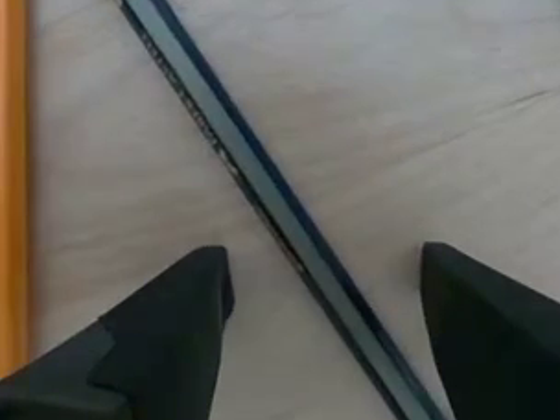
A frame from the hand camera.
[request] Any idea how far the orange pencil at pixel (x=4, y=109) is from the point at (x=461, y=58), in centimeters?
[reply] 7.1 centimeters
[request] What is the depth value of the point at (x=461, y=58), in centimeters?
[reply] 9.1 centimeters
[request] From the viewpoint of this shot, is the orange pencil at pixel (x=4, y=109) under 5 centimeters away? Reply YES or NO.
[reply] NO
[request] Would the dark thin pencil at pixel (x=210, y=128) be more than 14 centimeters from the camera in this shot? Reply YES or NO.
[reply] NO
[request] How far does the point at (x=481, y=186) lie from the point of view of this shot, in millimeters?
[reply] 95 millimeters
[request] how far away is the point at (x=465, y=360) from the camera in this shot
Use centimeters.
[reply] 8.9 centimeters
